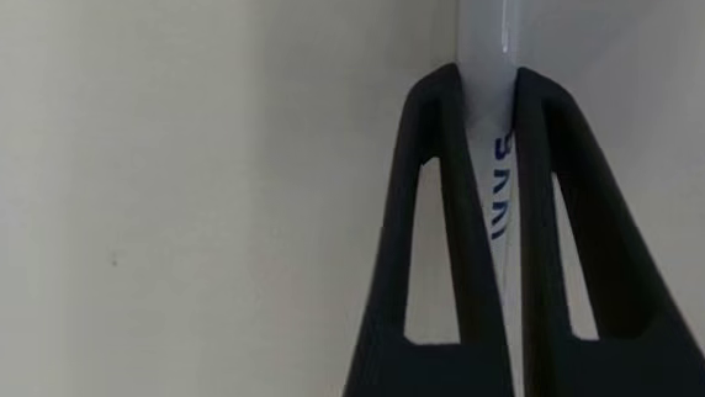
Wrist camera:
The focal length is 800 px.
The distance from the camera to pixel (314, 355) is 6.4 in.
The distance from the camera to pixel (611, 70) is 4.7 in.
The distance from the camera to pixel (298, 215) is 5.6 in.
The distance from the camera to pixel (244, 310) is 6.2 in.
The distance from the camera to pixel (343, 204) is 5.5 in.
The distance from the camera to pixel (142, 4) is 4.8 in.
